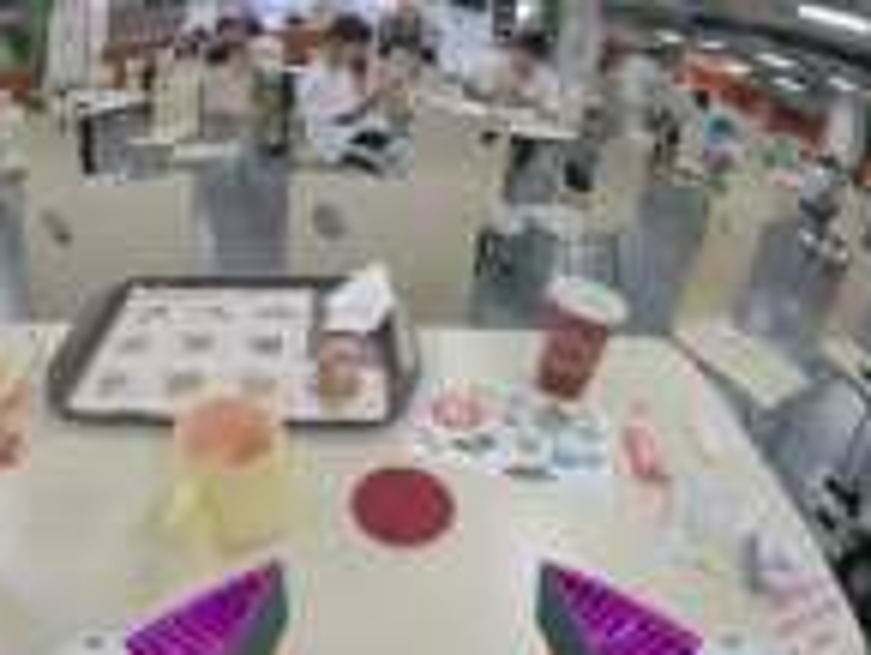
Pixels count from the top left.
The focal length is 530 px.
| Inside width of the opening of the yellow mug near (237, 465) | 7.9 cm |
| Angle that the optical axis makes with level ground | 32 deg |
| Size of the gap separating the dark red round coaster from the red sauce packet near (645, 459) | 20.8 cm |
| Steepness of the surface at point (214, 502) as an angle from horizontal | 86 deg |
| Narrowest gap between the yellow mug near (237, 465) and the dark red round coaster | 5.9 cm |
